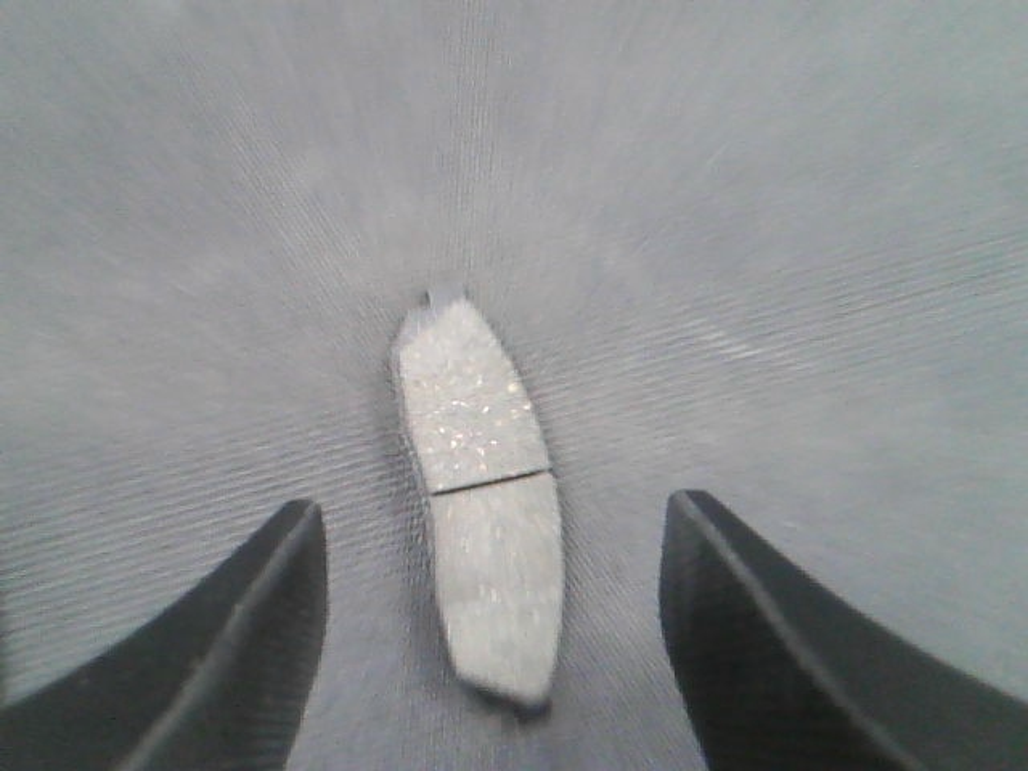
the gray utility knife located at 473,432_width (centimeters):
3.4
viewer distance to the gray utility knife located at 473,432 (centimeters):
20.8
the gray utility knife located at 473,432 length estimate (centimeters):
11.1
